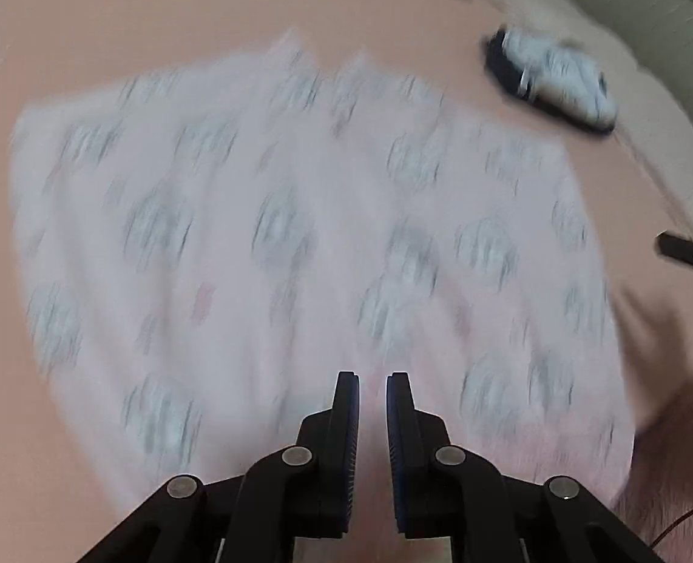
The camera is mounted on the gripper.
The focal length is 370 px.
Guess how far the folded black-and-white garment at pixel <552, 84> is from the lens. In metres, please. 0.342 metres, roughly.
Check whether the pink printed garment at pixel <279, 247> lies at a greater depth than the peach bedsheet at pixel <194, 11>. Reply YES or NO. NO
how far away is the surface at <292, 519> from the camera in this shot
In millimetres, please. 65 millimetres or so.
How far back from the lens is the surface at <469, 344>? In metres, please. It's 0.210 metres away.
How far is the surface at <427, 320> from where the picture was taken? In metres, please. About 0.209 metres.
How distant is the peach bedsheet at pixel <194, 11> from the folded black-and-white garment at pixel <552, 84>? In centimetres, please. Somewhere around 42.2 centimetres.
